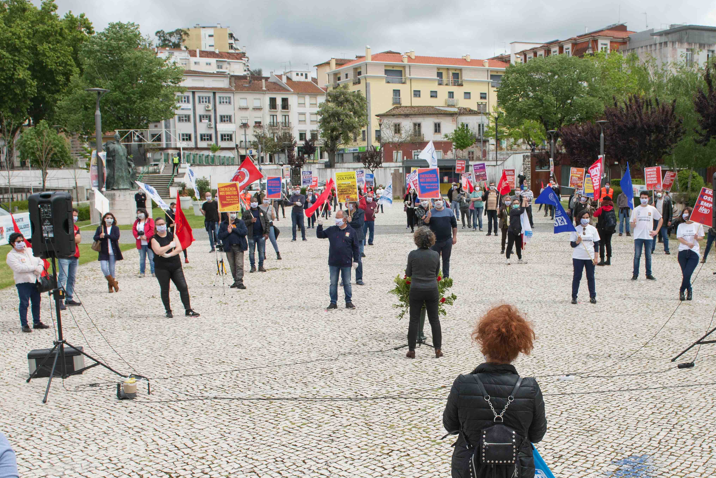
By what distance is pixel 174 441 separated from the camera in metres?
7.69

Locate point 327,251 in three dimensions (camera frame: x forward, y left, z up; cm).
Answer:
(2590, 93, -43)

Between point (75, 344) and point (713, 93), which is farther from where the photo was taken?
point (713, 93)

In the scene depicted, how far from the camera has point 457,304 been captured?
14.8m

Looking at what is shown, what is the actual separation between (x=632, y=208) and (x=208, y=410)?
1467cm

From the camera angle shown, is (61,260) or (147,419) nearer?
(147,419)

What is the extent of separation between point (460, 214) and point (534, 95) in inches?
1314

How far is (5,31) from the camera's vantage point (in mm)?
65260

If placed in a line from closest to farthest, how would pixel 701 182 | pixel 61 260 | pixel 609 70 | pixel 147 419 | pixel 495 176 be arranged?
pixel 147 419
pixel 61 260
pixel 701 182
pixel 609 70
pixel 495 176

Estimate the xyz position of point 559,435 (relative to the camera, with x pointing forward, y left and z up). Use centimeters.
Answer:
(730, -190, -185)

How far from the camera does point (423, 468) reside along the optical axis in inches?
261

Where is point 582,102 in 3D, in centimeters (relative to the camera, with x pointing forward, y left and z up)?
(6253, -1770, 1074)

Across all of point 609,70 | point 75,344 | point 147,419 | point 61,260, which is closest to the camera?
point 147,419

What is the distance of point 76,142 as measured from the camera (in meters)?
76.3

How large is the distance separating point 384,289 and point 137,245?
6.39 m

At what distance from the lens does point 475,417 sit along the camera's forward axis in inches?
147

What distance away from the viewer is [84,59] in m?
68.6

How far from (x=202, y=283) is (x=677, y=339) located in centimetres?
1144

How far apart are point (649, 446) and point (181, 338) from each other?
786 centimetres

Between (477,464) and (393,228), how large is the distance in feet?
106

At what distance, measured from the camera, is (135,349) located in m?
12.0

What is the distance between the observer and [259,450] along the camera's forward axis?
732cm

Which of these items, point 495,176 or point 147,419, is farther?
point 495,176
